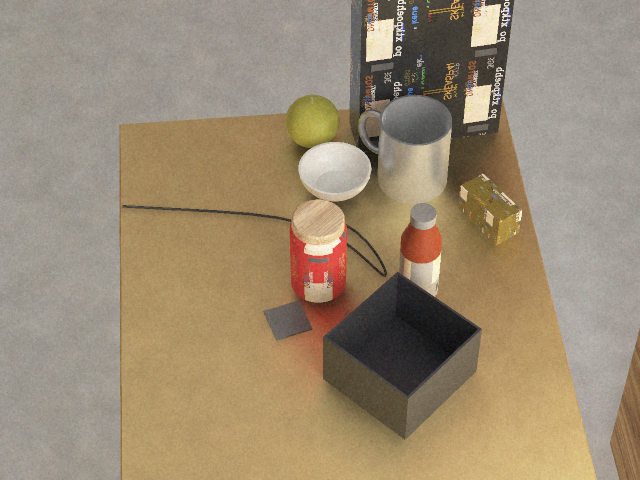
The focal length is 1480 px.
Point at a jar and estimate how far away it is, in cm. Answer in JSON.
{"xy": [318, 251], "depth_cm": 173.5}
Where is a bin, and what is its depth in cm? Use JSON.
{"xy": [401, 354], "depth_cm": 175.9}
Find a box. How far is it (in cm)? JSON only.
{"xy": [489, 209], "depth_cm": 185.5}
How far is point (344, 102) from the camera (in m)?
3.370
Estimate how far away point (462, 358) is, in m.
1.687
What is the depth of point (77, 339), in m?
2.932
